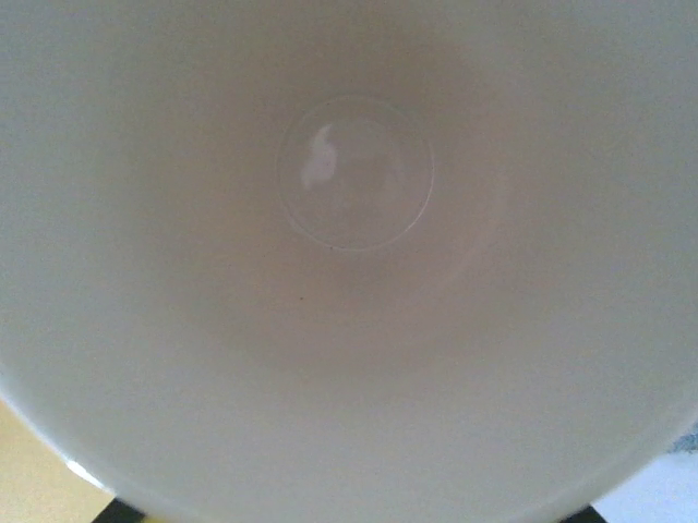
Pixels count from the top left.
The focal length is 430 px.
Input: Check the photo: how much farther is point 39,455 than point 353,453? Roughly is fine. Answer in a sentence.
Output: The additional distance from the camera to point 39,455, beyond point 353,453, is 11 cm.
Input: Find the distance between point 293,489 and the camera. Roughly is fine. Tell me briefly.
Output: The picture puts point 293,489 at a depth of 6 cm.
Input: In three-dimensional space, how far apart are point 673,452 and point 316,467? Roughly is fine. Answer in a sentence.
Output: The real-world distance between point 673,452 and point 316,467 is approximately 17 cm.
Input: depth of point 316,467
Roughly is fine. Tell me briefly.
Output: Point 316,467 is at a depth of 7 cm.
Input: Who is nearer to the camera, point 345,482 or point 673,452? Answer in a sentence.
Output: Of point 345,482 and point 673,452, the camera is closer to point 345,482.
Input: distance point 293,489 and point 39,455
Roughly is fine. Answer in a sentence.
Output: The direct distance between point 293,489 and point 39,455 works out to 18 cm.
